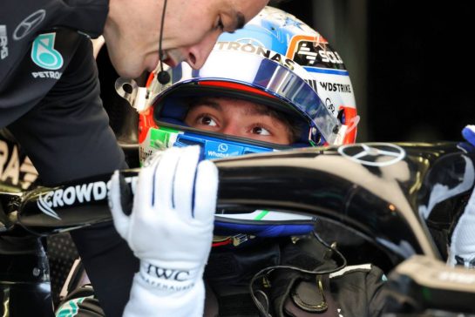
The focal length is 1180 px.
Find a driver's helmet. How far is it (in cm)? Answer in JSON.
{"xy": [261, 80], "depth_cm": 136.4}
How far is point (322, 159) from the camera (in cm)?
94.3
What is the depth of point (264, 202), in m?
0.942
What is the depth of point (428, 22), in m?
1.621
